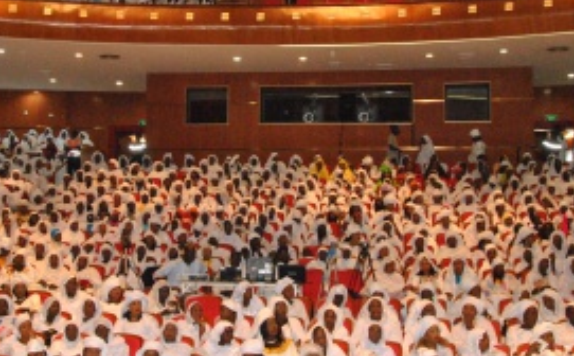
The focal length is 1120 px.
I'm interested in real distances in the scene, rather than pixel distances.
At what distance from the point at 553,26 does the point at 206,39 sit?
6.08m

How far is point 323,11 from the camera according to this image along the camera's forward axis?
791 inches

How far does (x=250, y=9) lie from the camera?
20.2m

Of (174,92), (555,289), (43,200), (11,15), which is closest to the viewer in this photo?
(555,289)

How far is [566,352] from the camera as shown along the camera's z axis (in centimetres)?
852

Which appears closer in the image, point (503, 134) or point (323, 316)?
point (323, 316)

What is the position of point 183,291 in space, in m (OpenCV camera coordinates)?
(-1.03, 1.13, 11.22)

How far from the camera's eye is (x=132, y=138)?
24.9 metres

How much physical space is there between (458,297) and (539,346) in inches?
106

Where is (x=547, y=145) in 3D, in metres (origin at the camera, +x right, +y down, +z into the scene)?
(4.79, -0.61, 20.91)

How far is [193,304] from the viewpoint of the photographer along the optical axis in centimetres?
959

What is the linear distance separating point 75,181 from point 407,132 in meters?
7.57

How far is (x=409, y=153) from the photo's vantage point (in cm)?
2177

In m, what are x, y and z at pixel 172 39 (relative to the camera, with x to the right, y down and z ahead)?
(-2.08, -2.52, 20.29)

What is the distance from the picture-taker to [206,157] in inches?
879

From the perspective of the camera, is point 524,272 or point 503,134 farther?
point 503,134

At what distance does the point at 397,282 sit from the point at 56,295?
3587 millimetres

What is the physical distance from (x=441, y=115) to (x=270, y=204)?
742cm

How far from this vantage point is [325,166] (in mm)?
20418

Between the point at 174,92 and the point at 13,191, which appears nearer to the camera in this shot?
the point at 13,191

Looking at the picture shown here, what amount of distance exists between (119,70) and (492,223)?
10815mm

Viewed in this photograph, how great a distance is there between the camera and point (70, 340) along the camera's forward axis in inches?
348

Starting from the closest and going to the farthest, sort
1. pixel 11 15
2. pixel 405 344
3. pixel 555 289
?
1. pixel 405 344
2. pixel 555 289
3. pixel 11 15
